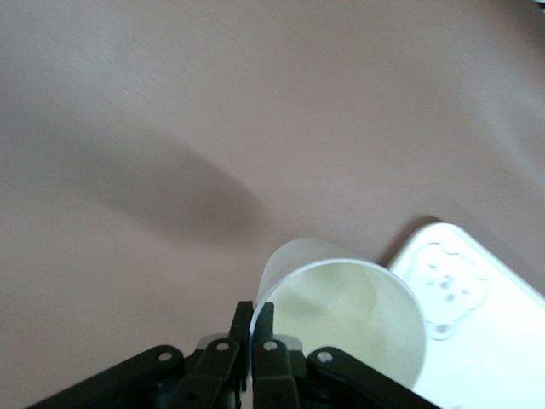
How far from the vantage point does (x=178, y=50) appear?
26.5cm

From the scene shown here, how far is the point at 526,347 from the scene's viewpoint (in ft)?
1.202

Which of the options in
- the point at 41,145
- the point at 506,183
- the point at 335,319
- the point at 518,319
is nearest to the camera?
the point at 335,319

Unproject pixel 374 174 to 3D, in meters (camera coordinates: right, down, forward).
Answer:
(0.093, -0.032, 0.308)

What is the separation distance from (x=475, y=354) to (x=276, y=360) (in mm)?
347

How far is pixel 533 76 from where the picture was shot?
0.315 meters

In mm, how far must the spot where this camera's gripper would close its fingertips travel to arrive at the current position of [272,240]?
145

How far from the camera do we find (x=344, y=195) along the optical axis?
30.8 centimetres

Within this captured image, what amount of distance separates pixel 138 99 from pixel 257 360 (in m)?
0.234

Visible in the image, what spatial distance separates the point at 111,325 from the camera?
296 mm

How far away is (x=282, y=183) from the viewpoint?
0.297 m

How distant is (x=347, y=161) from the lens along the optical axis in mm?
302

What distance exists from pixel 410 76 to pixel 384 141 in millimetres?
62

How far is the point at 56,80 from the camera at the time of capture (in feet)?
0.839

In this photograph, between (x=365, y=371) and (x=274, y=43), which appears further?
(x=274, y=43)

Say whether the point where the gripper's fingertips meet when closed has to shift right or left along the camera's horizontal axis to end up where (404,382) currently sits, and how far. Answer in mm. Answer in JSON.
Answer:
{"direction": "right", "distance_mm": 69}

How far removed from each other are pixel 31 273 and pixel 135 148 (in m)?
0.139

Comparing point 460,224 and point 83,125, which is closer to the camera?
point 83,125

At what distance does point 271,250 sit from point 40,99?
225 millimetres

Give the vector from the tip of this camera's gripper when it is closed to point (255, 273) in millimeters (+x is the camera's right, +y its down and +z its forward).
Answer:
(-9, -1, 144)

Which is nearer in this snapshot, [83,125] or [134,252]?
[83,125]

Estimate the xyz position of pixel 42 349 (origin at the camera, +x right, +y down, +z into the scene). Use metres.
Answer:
(-0.207, 0.126, 0.291)

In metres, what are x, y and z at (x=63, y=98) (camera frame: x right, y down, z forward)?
(-0.168, -0.087, 0.259)

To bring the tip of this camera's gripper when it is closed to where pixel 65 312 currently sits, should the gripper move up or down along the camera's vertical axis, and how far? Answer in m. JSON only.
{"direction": "down", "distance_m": 0.029}

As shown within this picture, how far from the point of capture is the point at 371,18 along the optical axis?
0.283 metres

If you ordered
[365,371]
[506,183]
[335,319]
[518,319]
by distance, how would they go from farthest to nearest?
[518,319], [506,183], [335,319], [365,371]

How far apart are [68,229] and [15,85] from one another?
11.8cm
